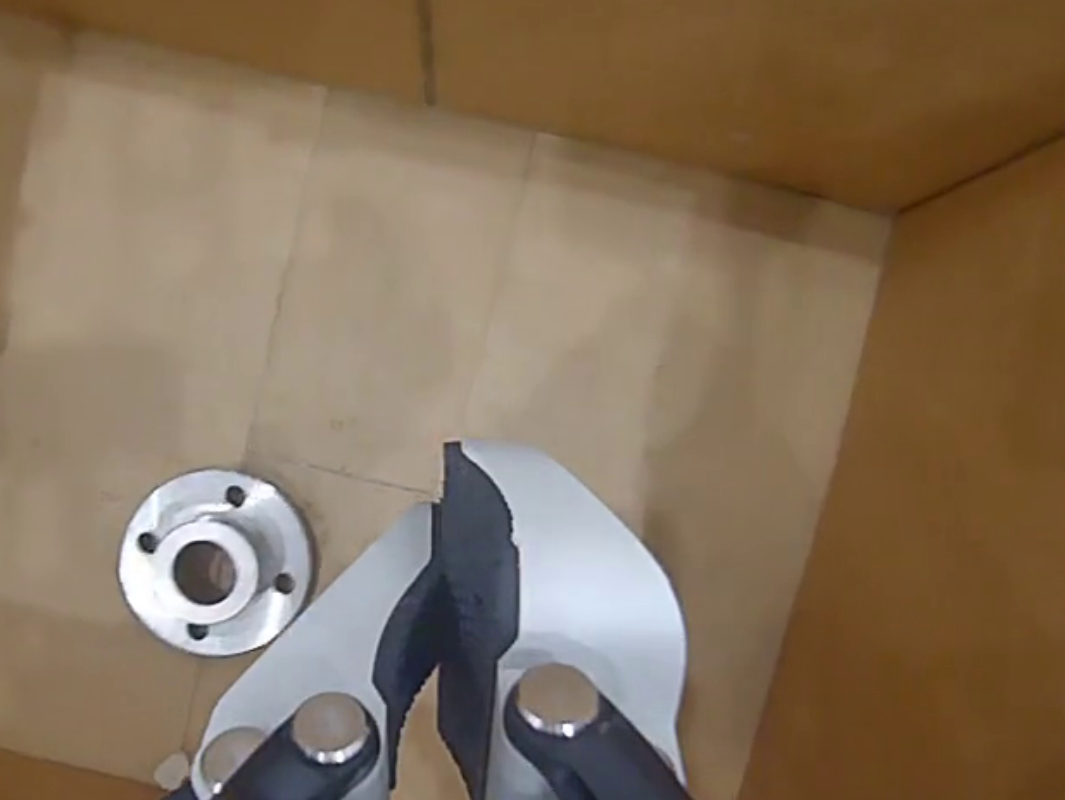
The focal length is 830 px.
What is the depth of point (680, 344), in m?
0.244
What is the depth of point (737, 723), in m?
0.254
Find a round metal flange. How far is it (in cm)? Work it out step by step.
Pixel: (213, 562)
Endpoints: (118, 563), (313, 563)
Span in pixels = 313 − 118 = 195 px
True span ≈ 5.7 cm
Depth = focal length × true span / span in pixels = 830 × 5.7 / 195 = 24.3 cm
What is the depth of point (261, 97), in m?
0.240
